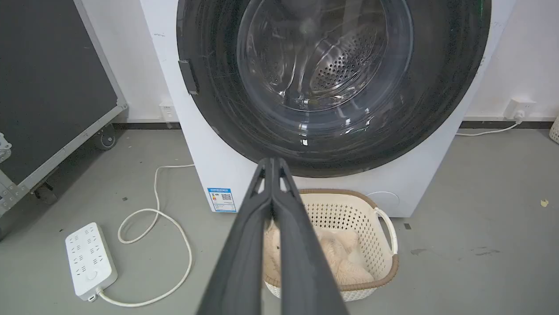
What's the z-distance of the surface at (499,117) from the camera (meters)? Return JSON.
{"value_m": 0.964}
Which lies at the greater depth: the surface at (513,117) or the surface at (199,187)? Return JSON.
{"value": "surface at (513,117)"}
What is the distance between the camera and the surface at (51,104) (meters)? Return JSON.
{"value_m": 0.731}
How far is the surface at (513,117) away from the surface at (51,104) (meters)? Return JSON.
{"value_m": 1.896}
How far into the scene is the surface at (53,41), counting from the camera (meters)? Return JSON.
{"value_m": 0.730}
